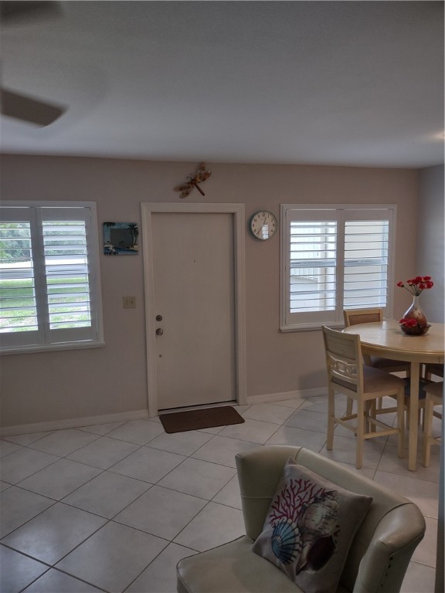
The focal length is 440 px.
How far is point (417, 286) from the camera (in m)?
3.578
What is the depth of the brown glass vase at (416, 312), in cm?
356.8
